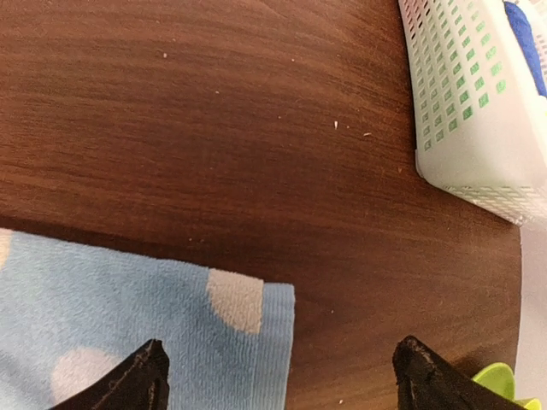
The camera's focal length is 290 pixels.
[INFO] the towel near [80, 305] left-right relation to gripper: left
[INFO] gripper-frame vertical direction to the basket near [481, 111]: up
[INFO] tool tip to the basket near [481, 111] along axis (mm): 60
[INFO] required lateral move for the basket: right
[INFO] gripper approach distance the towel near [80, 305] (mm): 9
